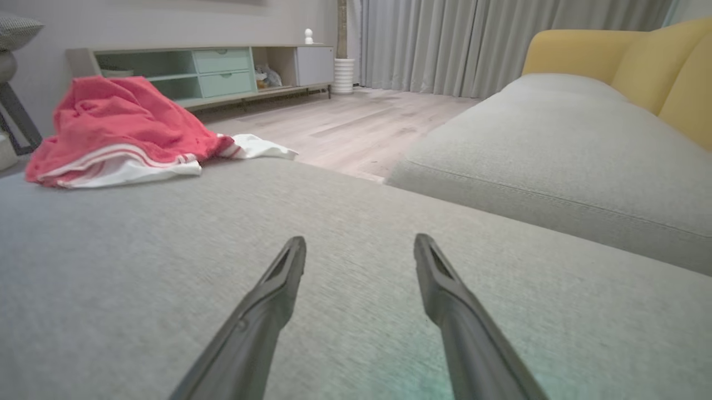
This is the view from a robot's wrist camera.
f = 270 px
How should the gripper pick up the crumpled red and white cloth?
Pinch a raised fold of the fabric gently and lift it slowly so the loose parts don't drag or snag.

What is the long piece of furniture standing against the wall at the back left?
It's a low cabinet with drawers and open shelves.

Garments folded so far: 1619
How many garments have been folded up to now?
1619 garments

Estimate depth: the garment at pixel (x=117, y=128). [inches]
10.8 in

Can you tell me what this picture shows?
It shows a living room seen over a grey upholstered surface, with a red and white cloth on the left, a grey seat with a yellow back on the right, and a low cabinet and grey curtains behind.

